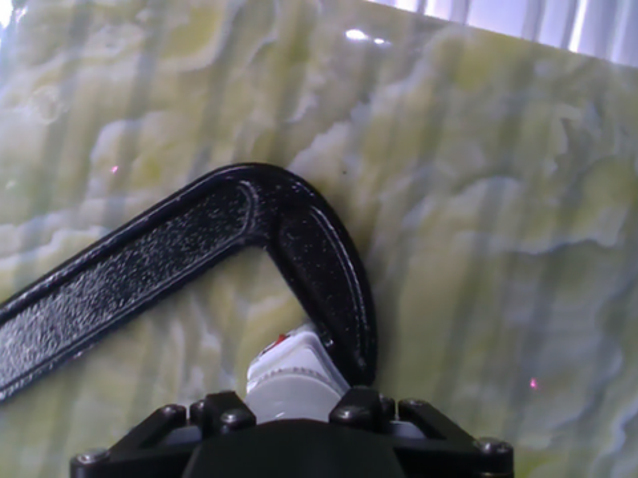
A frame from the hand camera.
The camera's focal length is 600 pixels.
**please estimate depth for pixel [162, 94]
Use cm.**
It's about 32.0 cm away.

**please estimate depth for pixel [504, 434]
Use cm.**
It's about 32.9 cm away.

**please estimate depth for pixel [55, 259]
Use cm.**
It's about 32.4 cm away.

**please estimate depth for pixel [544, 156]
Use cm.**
It's about 32.2 cm away.

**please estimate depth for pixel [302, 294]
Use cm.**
It's about 30.8 cm away.

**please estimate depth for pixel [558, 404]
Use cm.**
It's about 32.8 cm away.

